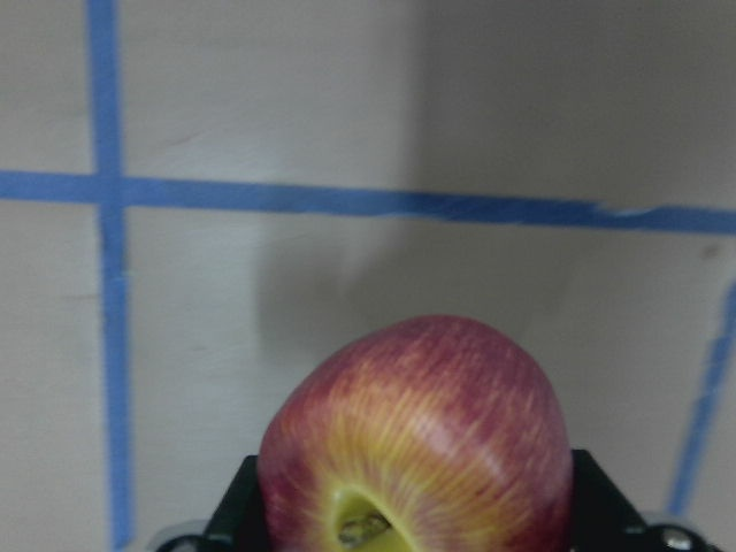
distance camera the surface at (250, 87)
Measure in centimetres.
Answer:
The surface at (250, 87) is at a depth of 20.0cm.
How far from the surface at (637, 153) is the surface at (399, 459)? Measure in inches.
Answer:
distance from the surface at (399, 459) to the surface at (637, 153) is roughly 6.7in
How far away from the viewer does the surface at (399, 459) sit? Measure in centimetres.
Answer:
Seen from the camera, the surface at (399, 459) lies at a depth of 12.6cm.
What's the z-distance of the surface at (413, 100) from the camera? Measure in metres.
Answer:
The surface at (413, 100) lies at roughly 0.207m from the camera.
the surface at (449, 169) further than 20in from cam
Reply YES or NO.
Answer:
NO.
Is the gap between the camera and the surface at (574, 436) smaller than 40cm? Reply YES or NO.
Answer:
YES.
